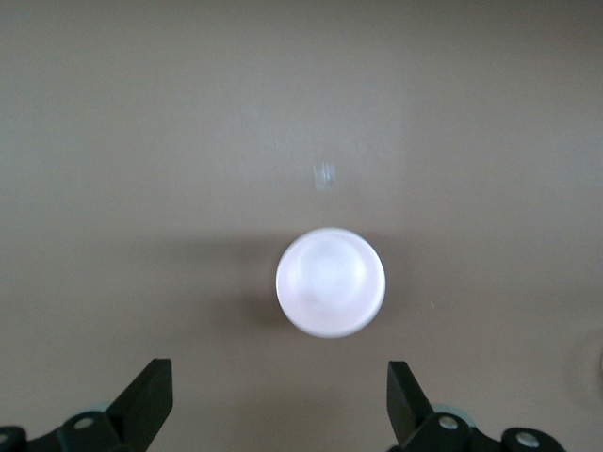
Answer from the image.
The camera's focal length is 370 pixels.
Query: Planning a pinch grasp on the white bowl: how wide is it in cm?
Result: 12.9 cm.
